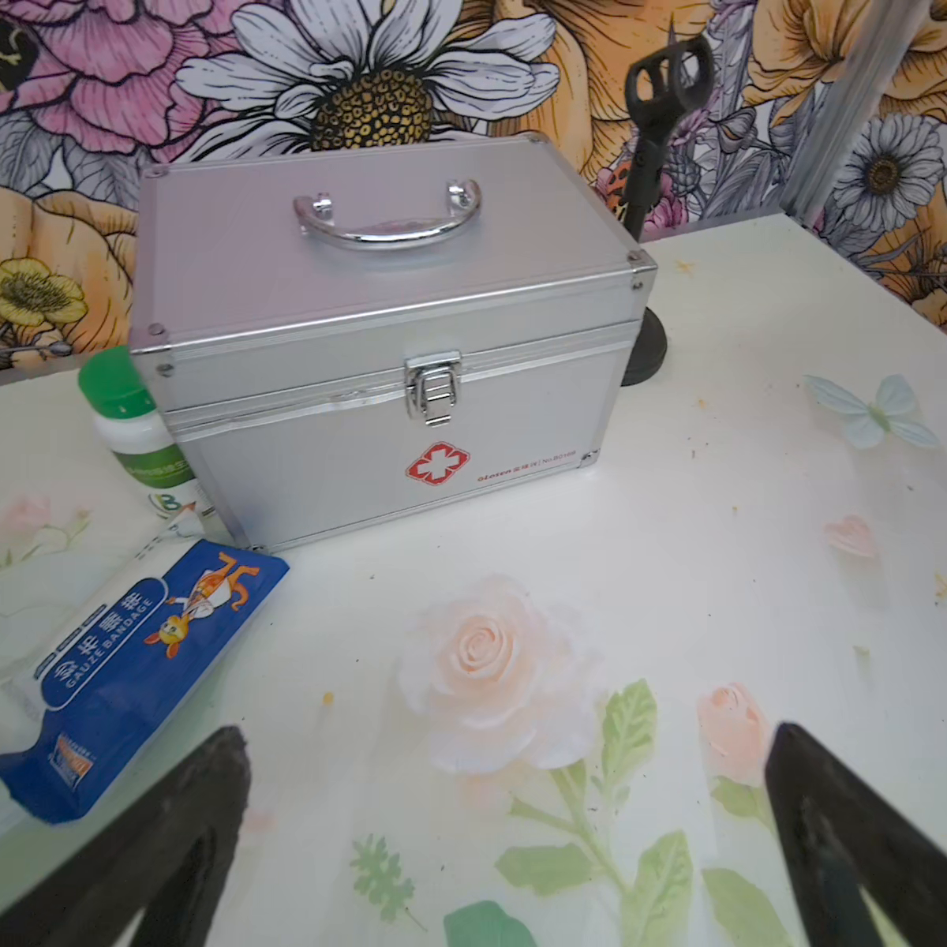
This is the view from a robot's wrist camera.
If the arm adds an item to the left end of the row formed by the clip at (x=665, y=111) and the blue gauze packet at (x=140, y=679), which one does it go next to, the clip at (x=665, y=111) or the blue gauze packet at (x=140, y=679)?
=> The blue gauze packet
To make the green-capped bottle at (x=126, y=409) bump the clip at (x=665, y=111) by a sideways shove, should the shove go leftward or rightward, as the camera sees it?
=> Rightward
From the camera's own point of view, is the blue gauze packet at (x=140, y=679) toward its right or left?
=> Left
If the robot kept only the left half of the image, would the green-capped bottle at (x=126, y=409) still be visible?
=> Yes
